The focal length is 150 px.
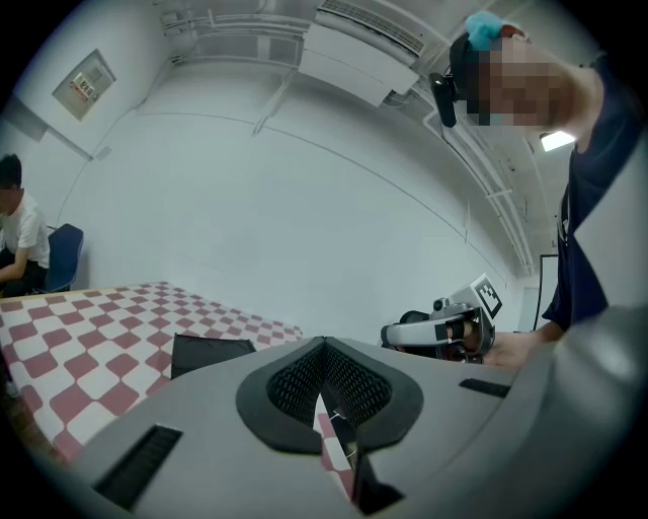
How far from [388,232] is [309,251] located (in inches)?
26.96

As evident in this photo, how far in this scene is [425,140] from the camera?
1.491 m

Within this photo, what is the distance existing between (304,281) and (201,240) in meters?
0.741

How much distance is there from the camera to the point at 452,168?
1614 millimetres

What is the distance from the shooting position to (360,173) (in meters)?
1.171

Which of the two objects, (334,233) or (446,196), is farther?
(446,196)

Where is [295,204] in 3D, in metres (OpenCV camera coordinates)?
(-0.200, -0.390, 1.015)

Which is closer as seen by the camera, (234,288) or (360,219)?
(234,288)

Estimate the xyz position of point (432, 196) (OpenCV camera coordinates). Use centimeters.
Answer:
(121.2, -71.6, 141.9)

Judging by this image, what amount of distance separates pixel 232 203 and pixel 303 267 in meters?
0.652

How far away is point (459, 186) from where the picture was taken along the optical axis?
1631mm

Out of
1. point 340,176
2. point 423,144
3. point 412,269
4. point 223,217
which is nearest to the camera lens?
point 223,217

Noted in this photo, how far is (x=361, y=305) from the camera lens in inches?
44.03

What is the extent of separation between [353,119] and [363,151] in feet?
1.446

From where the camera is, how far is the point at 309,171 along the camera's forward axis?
3.454 ft

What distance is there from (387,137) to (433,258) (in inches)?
54.00

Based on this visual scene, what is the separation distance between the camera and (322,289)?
3.418 feet

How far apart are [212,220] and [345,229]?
36.83 inches

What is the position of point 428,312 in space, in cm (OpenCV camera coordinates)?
(105.6, 52.9, 132.1)

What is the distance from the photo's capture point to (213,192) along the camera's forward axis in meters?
0.870

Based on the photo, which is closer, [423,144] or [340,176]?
[340,176]

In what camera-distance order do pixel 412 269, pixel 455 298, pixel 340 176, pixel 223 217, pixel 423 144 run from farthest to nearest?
1. pixel 423 144
2. pixel 412 269
3. pixel 340 176
4. pixel 223 217
5. pixel 455 298

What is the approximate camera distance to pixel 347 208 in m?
1.119
